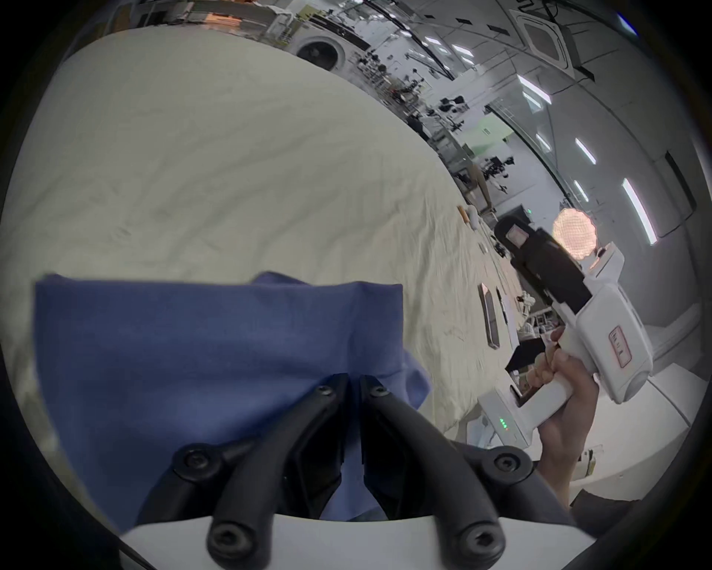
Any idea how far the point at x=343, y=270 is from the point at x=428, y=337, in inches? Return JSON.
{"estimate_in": 5.5}
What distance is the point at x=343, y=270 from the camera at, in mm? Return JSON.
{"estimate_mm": 193}
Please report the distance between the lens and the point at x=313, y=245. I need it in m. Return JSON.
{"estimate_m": 0.181}
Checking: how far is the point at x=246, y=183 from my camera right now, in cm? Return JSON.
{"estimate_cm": 15.5}
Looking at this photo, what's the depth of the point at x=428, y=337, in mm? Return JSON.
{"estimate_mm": 248}
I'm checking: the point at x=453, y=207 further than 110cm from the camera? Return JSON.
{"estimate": false}
